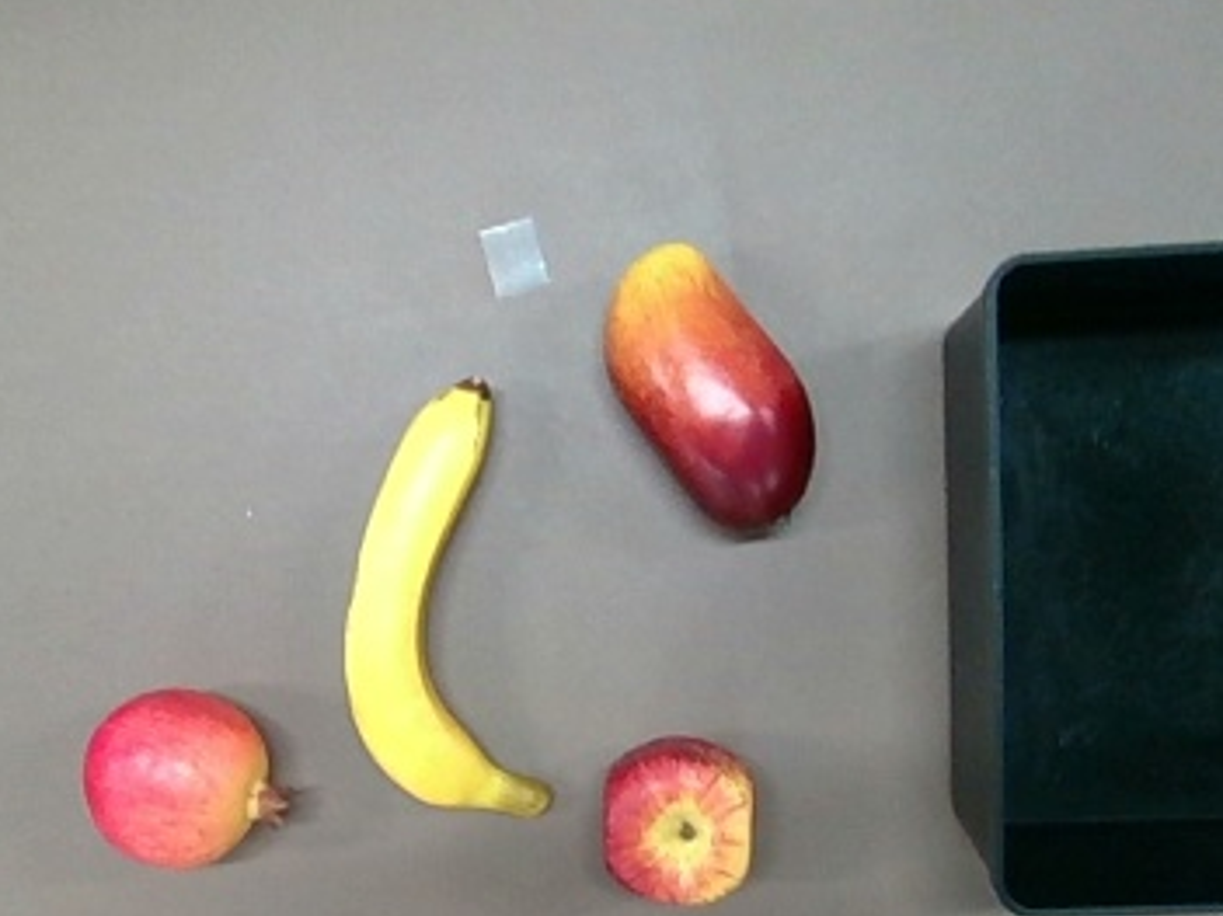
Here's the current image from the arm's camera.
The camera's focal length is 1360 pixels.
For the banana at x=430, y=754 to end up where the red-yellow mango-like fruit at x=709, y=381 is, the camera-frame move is 0.110 m right, 0.149 m up and 0.050 m back.
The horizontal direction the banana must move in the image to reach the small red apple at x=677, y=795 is right.
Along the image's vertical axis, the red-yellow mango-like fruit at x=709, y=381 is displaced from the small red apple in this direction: up.
